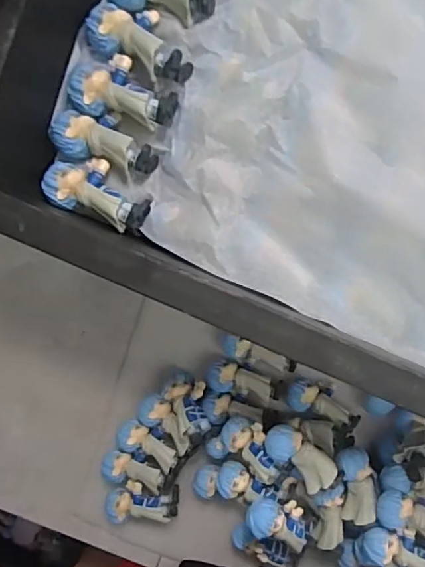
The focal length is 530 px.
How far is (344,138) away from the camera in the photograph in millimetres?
325

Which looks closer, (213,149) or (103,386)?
(213,149)

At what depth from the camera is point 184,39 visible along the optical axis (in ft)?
1.160

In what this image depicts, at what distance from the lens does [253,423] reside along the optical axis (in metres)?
0.389

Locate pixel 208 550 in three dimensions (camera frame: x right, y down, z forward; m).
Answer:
(-0.003, 0.238, 0.439)

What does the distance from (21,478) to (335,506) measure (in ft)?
0.929

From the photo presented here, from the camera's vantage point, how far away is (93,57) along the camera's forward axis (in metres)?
0.367

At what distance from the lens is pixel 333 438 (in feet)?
1.269

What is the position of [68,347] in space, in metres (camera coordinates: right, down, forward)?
(-0.123, 0.061, 0.482)

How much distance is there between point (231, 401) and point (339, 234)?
17.3 centimetres

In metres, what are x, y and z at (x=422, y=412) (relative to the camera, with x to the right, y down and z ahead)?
(0.114, 0.070, 0.266)

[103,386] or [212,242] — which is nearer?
[212,242]

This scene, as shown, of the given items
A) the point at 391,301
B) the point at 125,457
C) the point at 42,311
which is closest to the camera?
the point at 391,301

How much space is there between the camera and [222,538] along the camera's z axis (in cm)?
43.7

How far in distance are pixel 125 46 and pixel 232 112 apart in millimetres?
71

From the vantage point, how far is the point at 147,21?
1.157 ft

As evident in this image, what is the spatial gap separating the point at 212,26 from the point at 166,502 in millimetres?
352

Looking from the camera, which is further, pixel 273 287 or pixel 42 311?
pixel 42 311

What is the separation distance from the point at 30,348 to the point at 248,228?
9.97 inches

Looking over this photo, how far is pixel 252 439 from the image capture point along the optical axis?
38.7cm

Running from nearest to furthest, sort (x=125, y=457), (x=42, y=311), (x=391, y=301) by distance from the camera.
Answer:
(x=391, y=301) → (x=125, y=457) → (x=42, y=311)

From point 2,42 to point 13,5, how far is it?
0.73 inches

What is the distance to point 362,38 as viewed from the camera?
0.329 metres
